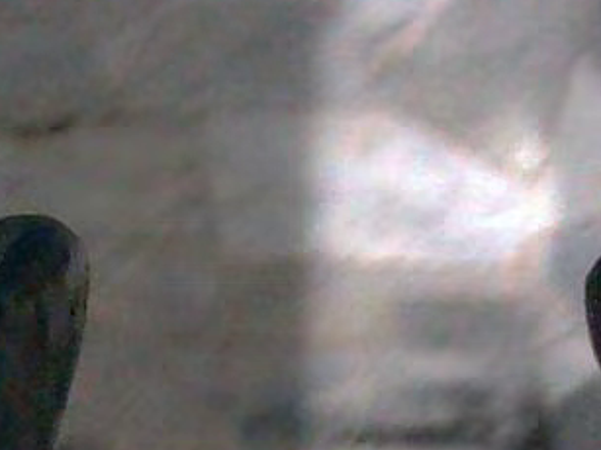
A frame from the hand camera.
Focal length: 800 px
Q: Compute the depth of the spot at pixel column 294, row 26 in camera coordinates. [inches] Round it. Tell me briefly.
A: Approximately 31 inches.
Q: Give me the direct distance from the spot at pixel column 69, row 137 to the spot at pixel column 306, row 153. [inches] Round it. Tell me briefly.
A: About 9 inches apart.
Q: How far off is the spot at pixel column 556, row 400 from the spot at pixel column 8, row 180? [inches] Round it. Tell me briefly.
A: approx 22 inches
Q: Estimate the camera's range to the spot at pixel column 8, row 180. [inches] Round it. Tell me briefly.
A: Around 31 inches.
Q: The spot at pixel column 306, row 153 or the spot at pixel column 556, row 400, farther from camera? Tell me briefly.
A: Farther: the spot at pixel column 306, row 153
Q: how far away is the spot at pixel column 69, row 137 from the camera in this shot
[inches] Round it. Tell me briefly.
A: Somewhere near 31 inches.
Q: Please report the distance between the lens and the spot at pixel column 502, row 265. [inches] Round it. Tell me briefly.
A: Somewhere near 27 inches.
